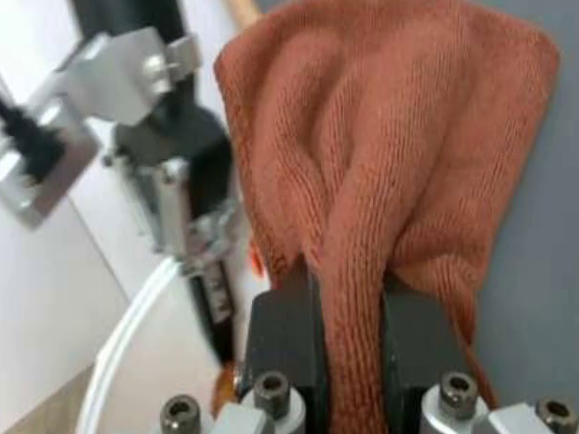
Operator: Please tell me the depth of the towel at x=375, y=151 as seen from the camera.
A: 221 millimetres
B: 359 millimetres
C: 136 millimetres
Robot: C
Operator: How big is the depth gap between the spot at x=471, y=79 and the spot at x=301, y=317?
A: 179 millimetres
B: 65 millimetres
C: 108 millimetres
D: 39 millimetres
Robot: B
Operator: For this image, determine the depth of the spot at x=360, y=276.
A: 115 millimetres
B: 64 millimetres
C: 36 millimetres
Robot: A
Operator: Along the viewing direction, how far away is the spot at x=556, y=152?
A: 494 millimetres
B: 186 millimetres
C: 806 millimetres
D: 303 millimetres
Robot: B
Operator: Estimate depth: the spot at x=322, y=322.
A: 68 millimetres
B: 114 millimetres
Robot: B
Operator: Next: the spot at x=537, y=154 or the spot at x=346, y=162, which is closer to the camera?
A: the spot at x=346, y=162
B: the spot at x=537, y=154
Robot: A
